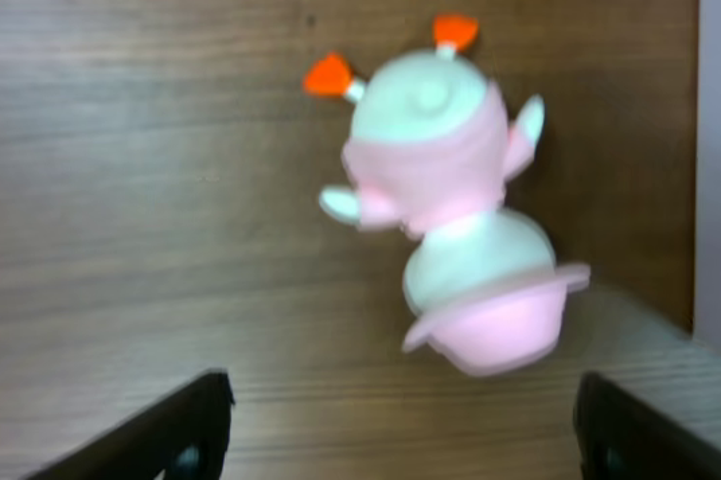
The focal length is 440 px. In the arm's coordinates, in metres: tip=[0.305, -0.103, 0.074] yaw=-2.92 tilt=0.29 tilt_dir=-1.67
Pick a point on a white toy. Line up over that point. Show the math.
White toy: pixel (436, 151)
Going straight down, the gripper lands at: (384, 283)
Gap right in the image ~ 0.013 m
Gap up in the image ~ 0.052 m
Image right, in the arm's axes = (cos(yaw), sin(yaw)) = (cos(-2.92), sin(-2.92)) = (-0.976, -0.220)
Image up, in the arm's axes = (-sin(yaw), cos(yaw)) = (0.220, -0.976)
Move = gap right * image right + gap up * image up = 0.013 * (-0.976, -0.220) + 0.052 * (0.220, -0.976) = (-0.001, -0.054) m
Target = tip + move = (0.305, -0.103) + (-0.001, -0.054) = (0.304, -0.157) m
Distance to move = sqrt((-0.001)**2 + (-0.054)**2) = 0.054 m
Lined up already (within 0.02 m)? 0.054 >= 0.02, so no
